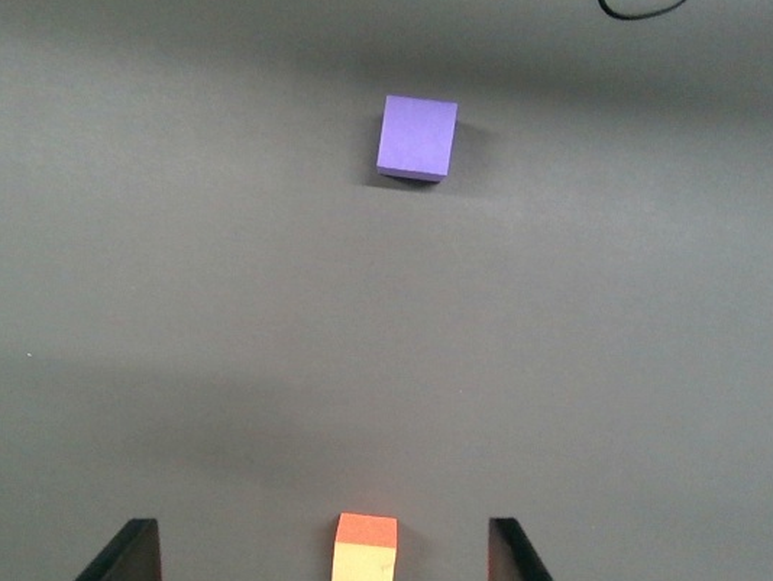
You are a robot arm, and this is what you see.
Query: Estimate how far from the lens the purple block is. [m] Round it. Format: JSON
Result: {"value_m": 0.48}
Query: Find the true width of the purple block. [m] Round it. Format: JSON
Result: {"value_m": 0.06}
